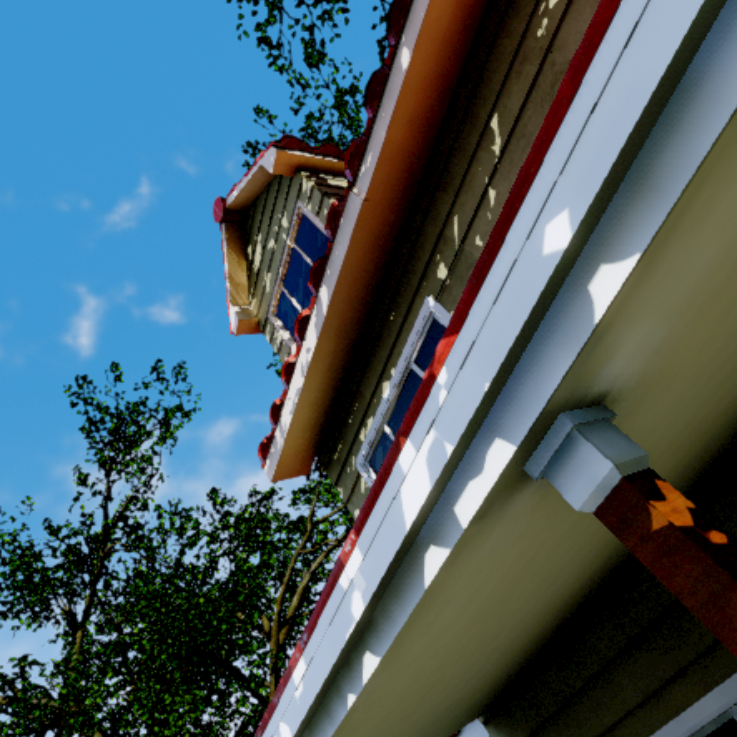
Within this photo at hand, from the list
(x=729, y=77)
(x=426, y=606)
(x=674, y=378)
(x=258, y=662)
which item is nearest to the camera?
(x=729, y=77)

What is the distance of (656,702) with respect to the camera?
124 inches

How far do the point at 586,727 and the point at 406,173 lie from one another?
4112 millimetres

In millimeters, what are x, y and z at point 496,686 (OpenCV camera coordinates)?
(866, 2157, 3692)

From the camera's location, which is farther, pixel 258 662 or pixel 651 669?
pixel 258 662

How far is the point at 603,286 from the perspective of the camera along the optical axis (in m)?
1.14

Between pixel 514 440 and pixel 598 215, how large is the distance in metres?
0.56

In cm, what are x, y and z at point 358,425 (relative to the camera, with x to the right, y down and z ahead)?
(-11, 56, 534)

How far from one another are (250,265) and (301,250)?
1.33 meters

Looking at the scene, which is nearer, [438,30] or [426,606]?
[426,606]

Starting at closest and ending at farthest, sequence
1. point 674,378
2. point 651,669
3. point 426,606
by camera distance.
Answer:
point 674,378 → point 426,606 → point 651,669

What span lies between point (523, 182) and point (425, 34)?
10.1ft

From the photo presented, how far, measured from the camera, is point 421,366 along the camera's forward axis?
182 inches

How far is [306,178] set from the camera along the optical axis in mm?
5843

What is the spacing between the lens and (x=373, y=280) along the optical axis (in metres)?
4.83

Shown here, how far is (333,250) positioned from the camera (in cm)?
461

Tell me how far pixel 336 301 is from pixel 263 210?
8.68ft

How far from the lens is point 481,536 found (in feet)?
5.33

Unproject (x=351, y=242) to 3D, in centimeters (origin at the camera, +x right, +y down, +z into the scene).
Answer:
(-15, -106, 443)

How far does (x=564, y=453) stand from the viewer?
1.37m

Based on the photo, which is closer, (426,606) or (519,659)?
(426,606)

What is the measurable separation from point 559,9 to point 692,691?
4022 millimetres

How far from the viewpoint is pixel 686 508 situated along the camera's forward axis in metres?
1.25
